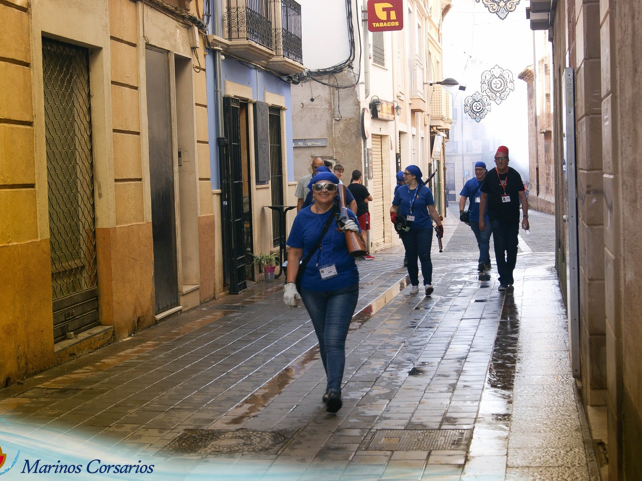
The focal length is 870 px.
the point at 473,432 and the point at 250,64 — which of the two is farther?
the point at 250,64

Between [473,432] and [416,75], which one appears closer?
[473,432]

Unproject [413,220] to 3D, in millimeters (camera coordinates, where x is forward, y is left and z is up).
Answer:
(11961, -1262, 275)

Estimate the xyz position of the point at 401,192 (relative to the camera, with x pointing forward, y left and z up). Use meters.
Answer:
(12.19, -1.12, 0.67)

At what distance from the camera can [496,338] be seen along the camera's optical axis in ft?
28.3

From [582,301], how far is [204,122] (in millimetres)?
7641

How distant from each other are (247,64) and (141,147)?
4.91 meters

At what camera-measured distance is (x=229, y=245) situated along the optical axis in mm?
13274

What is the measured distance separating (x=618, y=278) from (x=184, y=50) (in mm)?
9017

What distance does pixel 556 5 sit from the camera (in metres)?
11.9

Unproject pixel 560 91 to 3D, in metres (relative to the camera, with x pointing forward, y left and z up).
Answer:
(11.15, -3.05, 1.90)

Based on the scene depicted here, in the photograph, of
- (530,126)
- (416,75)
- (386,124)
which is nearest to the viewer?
(386,124)

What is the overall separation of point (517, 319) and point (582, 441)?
4.69m

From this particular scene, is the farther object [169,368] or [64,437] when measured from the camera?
[169,368]

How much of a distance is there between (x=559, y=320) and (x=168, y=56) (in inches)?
235

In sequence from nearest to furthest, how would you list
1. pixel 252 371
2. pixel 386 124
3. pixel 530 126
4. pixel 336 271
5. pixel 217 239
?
pixel 336 271 < pixel 252 371 < pixel 217 239 < pixel 386 124 < pixel 530 126

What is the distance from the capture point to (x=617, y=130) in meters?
4.04

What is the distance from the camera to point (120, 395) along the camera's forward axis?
6.78 metres

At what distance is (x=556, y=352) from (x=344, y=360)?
99.1 inches

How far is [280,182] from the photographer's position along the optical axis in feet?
55.9

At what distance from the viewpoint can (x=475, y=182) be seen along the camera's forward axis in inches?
573

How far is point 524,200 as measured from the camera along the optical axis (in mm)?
12418

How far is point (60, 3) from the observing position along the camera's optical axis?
8.45 m
